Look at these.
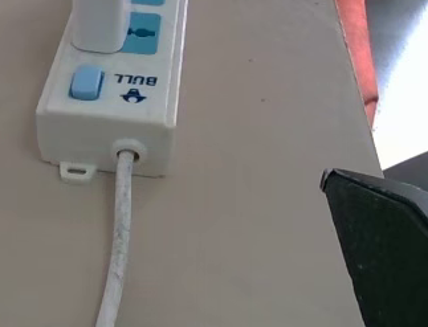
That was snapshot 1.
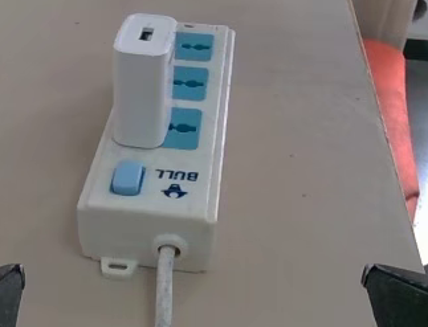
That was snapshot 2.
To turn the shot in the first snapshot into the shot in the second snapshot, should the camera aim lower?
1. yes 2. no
2
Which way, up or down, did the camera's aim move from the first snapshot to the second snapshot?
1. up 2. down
1
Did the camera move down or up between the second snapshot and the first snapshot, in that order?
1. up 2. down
2
